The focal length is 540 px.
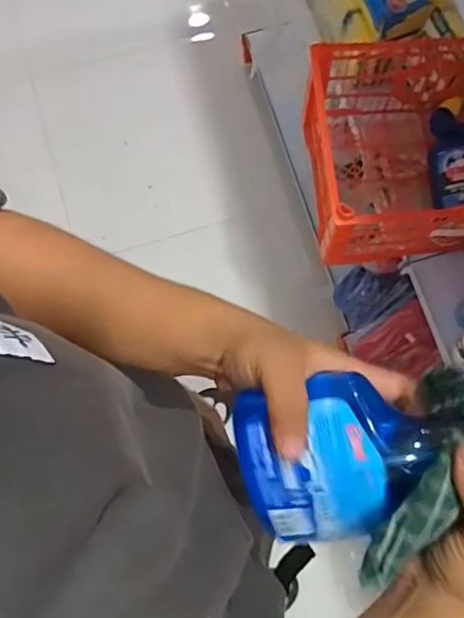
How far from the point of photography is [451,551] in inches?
10.09

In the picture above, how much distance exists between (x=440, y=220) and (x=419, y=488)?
0.558 m

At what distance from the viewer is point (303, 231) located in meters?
1.369

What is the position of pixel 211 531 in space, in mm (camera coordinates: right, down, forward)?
(-10, 123, 289)

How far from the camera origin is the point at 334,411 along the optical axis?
0.277 m

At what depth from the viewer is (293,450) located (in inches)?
10.95

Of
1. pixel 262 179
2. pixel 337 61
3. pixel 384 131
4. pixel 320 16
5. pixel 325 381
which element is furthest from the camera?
pixel 262 179

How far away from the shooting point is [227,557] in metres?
0.289

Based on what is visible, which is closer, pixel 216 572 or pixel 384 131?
pixel 216 572

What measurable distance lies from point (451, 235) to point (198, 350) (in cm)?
58.7

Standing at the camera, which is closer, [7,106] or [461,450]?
[461,450]

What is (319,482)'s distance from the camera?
28.2cm

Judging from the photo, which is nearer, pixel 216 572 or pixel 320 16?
pixel 216 572

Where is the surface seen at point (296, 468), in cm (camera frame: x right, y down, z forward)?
(3.6, 8.8, 28.6)

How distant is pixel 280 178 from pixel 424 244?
0.617m

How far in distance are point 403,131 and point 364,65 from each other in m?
0.127

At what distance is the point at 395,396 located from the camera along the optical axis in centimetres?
31.4

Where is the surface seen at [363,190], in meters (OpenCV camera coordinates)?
(0.219, -0.191, 0.885)

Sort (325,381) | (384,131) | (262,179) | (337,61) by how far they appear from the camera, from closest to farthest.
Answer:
(325,381) → (337,61) → (384,131) → (262,179)

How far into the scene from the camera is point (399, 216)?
0.721 metres

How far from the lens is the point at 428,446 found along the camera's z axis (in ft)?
0.903

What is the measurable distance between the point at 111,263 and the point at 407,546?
0.798 feet

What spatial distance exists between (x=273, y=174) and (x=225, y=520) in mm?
1184
